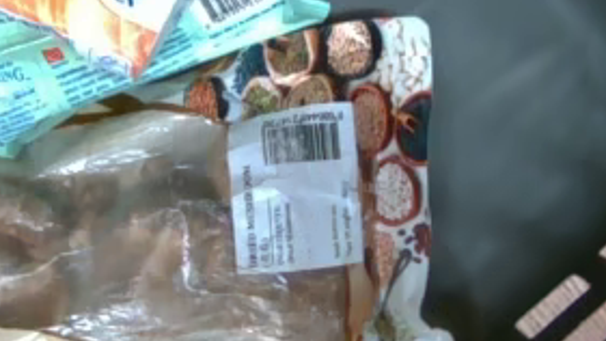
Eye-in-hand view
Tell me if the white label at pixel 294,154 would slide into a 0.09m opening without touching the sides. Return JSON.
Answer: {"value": true}
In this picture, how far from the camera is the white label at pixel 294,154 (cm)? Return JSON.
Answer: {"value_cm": 21.8}
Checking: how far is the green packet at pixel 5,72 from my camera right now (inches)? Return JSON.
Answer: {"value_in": 8.2}
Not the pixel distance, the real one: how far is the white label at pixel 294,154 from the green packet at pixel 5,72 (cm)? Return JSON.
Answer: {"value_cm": 9.0}
